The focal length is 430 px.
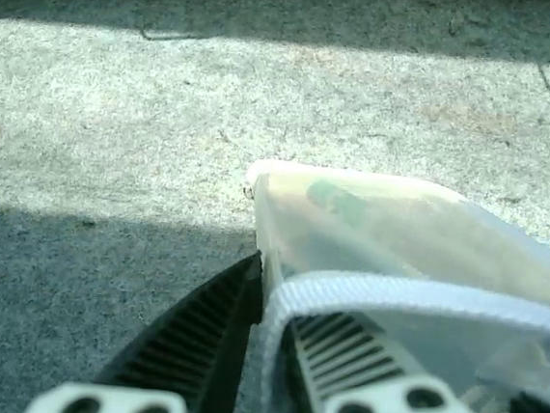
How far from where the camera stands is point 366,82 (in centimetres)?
31.8

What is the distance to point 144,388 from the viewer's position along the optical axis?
8.3 centimetres

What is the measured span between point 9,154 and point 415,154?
0.282 m

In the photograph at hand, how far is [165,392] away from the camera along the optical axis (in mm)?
82

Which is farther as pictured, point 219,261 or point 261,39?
point 261,39

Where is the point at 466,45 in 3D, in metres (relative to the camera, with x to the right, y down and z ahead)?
(0.144, -0.121, 0.327)

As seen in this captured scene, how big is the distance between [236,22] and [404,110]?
0.477ft

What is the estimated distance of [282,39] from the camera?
0.332 metres

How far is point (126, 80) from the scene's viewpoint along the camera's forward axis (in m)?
0.323

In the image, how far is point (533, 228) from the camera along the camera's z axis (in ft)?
0.925

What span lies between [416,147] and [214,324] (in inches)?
9.34

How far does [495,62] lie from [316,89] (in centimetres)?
13.4

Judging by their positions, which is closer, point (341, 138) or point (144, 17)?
point (341, 138)

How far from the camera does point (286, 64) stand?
1.065 ft

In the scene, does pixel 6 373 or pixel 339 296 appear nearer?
pixel 339 296

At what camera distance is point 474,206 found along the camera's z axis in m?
0.282

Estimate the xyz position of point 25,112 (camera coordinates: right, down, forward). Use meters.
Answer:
(-0.180, -0.068, 0.316)
